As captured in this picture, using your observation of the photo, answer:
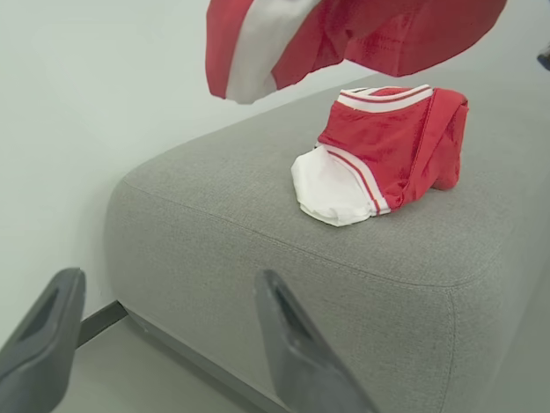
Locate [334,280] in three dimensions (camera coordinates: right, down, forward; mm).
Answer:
(63, 80, 474)

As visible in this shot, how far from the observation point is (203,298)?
0.565m

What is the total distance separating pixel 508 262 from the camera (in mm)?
514

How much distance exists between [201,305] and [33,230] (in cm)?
30.7

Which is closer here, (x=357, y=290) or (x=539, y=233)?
(x=357, y=290)

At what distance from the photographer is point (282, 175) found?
0.602 metres

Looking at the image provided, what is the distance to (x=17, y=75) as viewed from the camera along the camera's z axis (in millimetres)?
549

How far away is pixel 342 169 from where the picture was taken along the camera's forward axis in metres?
0.581

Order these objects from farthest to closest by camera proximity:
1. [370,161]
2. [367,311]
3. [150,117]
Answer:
1. [150,117]
2. [370,161]
3. [367,311]

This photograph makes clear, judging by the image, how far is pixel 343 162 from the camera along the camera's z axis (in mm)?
585

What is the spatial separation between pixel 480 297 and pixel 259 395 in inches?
11.43

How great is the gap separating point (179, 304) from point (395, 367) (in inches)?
11.58

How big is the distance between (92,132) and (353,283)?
1.564ft

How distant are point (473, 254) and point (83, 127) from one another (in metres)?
0.561

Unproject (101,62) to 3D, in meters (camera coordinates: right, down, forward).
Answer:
(-0.268, -0.228, 0.659)

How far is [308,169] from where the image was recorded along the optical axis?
566 millimetres

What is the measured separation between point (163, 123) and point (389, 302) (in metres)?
0.541

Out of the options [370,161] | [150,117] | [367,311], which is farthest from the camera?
[150,117]

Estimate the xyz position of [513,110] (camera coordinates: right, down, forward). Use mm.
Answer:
(434, -172, 940)

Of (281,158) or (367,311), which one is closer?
(367,311)

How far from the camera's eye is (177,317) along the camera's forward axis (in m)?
0.608

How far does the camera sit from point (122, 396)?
654 mm

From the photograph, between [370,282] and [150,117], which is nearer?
[370,282]
